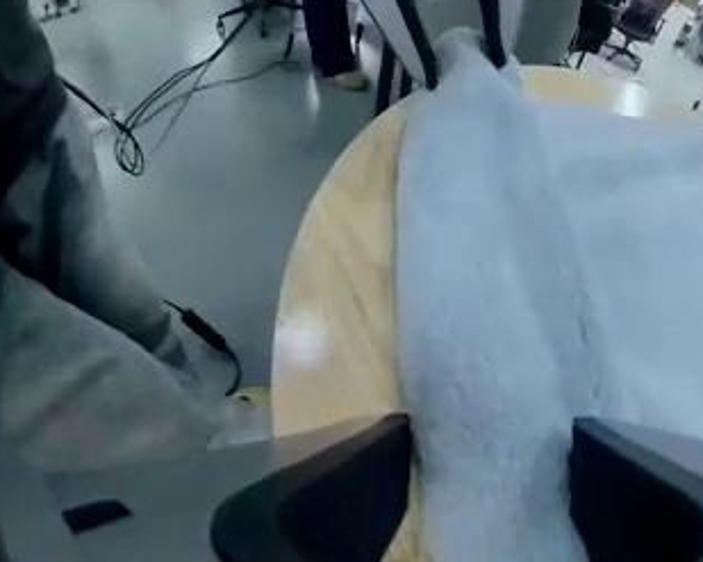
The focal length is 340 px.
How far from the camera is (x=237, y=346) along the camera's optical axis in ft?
3.327

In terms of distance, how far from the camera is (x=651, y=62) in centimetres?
267.9

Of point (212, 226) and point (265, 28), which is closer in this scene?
point (212, 226)

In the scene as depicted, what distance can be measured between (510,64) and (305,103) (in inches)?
64.44

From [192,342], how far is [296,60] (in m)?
1.663

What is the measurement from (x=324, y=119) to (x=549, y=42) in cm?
109.9

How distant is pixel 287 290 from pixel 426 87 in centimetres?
14.3

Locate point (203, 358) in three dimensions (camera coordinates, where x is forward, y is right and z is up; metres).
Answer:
(0.985, -0.410, -0.208)

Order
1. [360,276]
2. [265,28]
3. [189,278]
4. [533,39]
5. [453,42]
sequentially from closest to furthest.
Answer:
[360,276], [453,42], [533,39], [189,278], [265,28]

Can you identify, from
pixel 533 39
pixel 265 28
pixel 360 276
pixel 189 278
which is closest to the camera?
pixel 360 276

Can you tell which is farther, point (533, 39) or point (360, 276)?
point (533, 39)

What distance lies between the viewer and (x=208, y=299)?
1.102m

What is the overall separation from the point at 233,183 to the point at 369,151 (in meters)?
1.303

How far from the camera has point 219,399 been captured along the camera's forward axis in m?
0.920

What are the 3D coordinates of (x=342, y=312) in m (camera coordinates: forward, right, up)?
(0.142, -0.004, -0.013)

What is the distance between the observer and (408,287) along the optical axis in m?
0.138

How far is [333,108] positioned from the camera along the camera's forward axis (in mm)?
1593

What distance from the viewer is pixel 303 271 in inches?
5.97

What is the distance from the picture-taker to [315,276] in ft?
0.493

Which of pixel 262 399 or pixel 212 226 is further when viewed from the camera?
pixel 212 226

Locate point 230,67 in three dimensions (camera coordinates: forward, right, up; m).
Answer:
(1.875, -0.772, 1.181)

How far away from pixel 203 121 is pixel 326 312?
1778 millimetres

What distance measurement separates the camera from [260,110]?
63.75 inches
